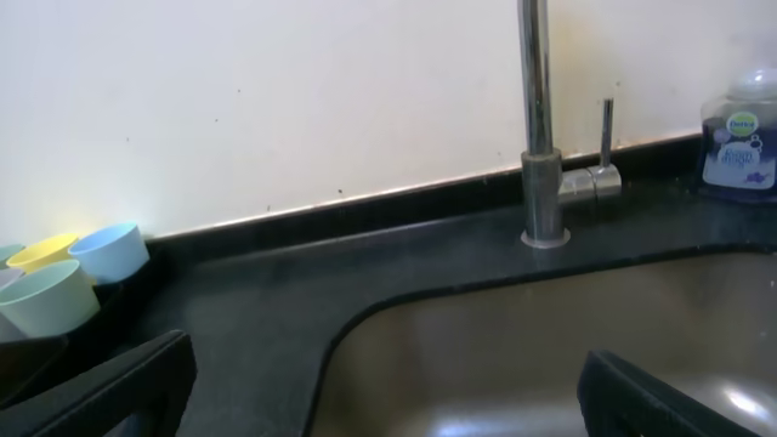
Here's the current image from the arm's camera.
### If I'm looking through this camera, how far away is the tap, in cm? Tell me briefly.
I'd estimate 37.5 centimetres.

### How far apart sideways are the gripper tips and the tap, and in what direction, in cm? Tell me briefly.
15.3 centimetres to the right, approximately.

